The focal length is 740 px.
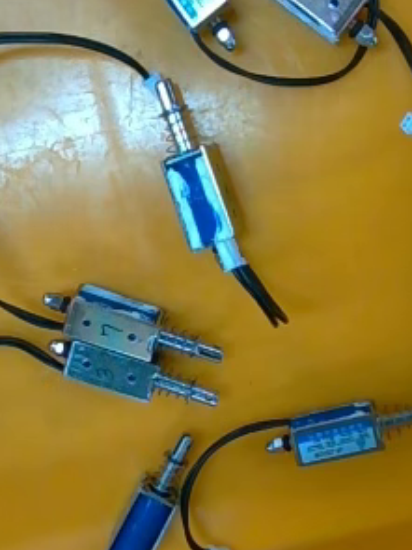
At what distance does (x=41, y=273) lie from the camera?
0.25 m

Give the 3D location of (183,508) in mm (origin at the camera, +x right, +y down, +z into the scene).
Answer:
(-8, 83, 257)

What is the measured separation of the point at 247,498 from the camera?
0.26m

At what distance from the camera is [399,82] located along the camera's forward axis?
9.02 inches

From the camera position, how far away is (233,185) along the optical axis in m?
0.24

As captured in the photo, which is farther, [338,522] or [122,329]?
[338,522]

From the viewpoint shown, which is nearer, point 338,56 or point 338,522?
point 338,56

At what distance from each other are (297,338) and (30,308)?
9.1 cm

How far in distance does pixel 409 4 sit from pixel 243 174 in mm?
72

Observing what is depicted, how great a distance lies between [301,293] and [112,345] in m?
0.06

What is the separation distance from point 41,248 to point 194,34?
0.09 metres

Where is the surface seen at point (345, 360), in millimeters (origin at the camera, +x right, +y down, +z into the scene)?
(47, 29, 247)

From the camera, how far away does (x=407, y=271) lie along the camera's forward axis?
0.24 meters

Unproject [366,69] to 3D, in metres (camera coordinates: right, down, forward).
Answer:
(0.050, -0.064, 0.229)

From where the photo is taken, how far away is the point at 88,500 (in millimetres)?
262

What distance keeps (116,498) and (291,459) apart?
65 millimetres

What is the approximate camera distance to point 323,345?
0.25 metres

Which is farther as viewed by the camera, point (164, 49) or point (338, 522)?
point (338, 522)

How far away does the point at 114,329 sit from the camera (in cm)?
23.4

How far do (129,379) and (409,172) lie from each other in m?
0.11

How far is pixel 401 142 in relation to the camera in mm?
232
